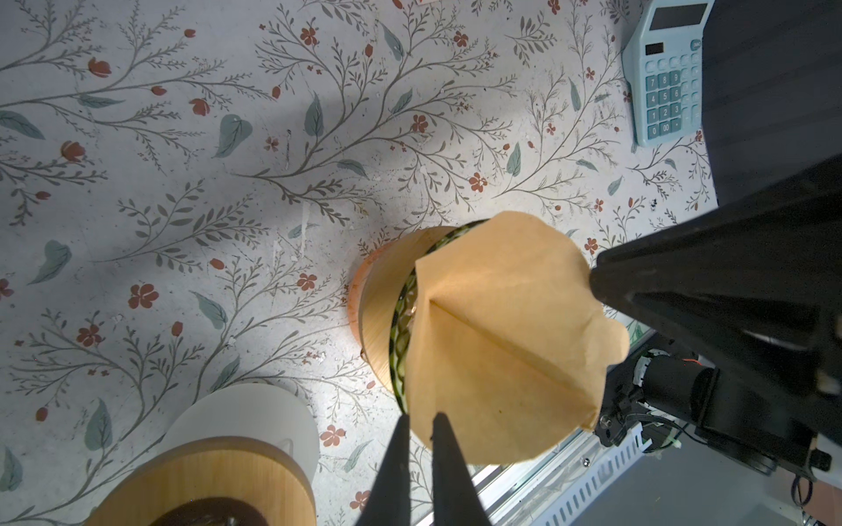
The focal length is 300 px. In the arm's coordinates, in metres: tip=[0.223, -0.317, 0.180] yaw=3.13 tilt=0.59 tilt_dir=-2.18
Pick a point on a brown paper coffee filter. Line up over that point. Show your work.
Brown paper coffee filter: pixel (536, 371)
Spot straight below the gripper: (399, 406)
Offset right in the image ≈ 0.066 m
Offset up in the image ≈ 0.005 m
Image right, in the arm's axes = (cos(yaw), sin(yaw)) = (cos(3.13), sin(3.13)) = (-1.000, 0.012)
Image up, in the arm's axes = (-sin(yaw), cos(yaw)) = (-0.012, -1.000)
Move = offset right × image right + offset up × image up = 0.066 × (-1.000, 0.012) + 0.005 × (-0.012, -1.000) = (-0.066, -0.004) m
Target = tip + move = (0.223, -0.317) + (-0.066, -0.004) = (0.157, -0.321) m
Distance to move = √((-0.066)² + (-0.004)²) = 0.066 m
Lined up to begin with (within 0.02 m)? 0.066 ≥ 0.02, so no
